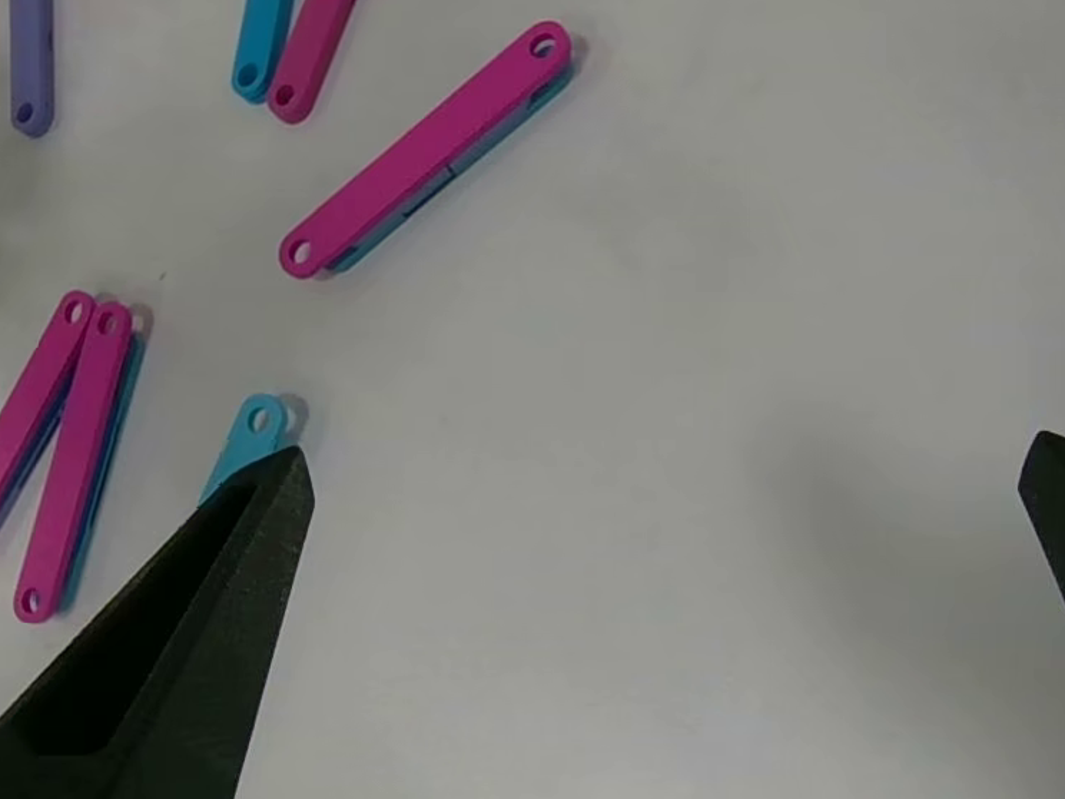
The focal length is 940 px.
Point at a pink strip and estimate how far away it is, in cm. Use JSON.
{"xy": [108, 330], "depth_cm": 37.3}
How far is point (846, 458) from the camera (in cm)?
27.4
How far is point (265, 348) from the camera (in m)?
0.354
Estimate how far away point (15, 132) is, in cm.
42.6
